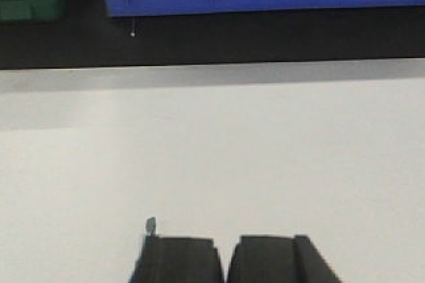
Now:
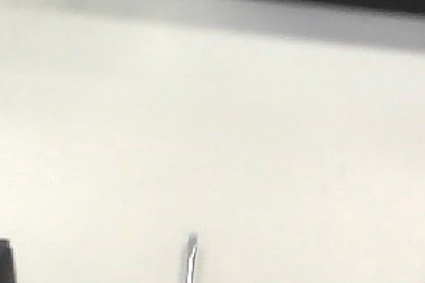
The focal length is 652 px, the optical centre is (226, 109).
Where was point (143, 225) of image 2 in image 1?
[97, 221]
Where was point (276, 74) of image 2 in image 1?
[218, 108]
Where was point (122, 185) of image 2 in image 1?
[72, 196]
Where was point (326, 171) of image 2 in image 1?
[280, 161]
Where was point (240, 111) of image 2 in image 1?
[188, 134]
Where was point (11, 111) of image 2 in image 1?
out of view
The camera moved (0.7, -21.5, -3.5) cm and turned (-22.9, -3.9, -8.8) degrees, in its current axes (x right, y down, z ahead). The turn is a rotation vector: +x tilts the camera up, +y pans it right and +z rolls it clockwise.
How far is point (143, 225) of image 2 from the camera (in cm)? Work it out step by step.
In image 1: (97, 221)
Lens distortion: small
With the camera's turn undone = (97, 221) rotated by (22.9, 3.9, 8.8) degrees = (146, -60)
Shift in y = -60 - 225 = -285 px
Pixels from centre = -60 - 109 = -169 px
Depth = (focal length × move down - pixels from centre × move ahead) / shift = (652 × (-21.5) - (-169) × (-3.5)) / (-285) = (-14018 - 591.5) / (-285) = -14609.5 / (-285) = 51.3 cm
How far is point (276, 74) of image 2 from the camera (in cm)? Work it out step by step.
In image 1: (218, 108)
Lens distortion: small
With the camera's turn undone = (218, 108) rotated by (22.9, 3.9, 8.8) degrees = (286, -165)
Shift in y = -165 - 74 = -239 px
Pixels from centre = -165 - 109 = -274 px
Depth = (focal length × move down - pixels from centre × move ahead) / shift = (652 × (-21.5) - (-274) × (-3.5)) / (-239) = (-14018 - 959) / (-239) = -14977 / (-239) = 62.7 cm
